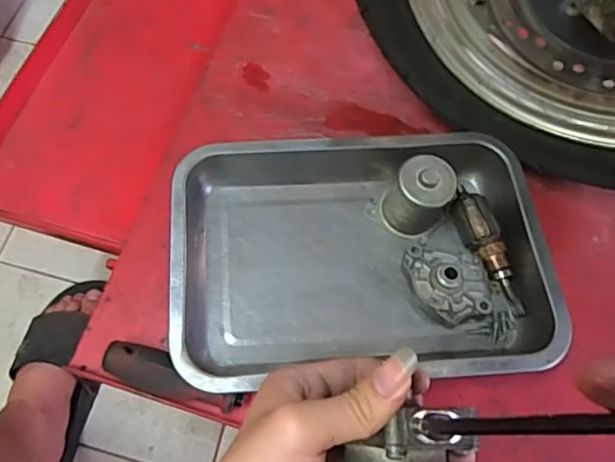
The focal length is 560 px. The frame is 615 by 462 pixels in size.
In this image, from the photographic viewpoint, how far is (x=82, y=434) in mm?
748

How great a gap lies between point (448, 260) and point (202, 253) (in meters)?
0.214

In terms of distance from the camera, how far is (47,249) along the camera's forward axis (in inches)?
32.22

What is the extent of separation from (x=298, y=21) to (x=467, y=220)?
298 mm

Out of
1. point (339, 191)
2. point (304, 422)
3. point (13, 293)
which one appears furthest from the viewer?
point (13, 293)

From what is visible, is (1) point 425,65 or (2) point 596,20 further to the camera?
(1) point 425,65

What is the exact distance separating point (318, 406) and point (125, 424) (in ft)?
1.891

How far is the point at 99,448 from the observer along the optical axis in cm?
75.0

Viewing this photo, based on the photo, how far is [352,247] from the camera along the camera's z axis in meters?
0.517

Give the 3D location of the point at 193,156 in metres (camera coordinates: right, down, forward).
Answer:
(-0.101, -0.065, 0.482)

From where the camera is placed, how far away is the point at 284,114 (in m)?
0.568

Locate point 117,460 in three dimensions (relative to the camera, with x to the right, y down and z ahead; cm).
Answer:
(-25.0, 29.8, 74.6)

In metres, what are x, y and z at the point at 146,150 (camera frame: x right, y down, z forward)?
(-0.166, -0.083, 0.560)

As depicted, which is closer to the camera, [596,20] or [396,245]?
[596,20]

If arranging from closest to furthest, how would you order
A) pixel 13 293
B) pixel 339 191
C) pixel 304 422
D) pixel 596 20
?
pixel 304 422 → pixel 596 20 → pixel 339 191 → pixel 13 293

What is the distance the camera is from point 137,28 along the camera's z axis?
1.975 feet

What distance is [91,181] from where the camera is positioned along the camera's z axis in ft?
1.774

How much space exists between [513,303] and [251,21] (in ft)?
1.313

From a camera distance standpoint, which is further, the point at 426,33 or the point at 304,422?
the point at 426,33

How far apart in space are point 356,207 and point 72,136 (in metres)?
0.298

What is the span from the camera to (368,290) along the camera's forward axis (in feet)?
1.663

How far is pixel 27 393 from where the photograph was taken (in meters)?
0.652

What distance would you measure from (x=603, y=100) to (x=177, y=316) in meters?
0.393
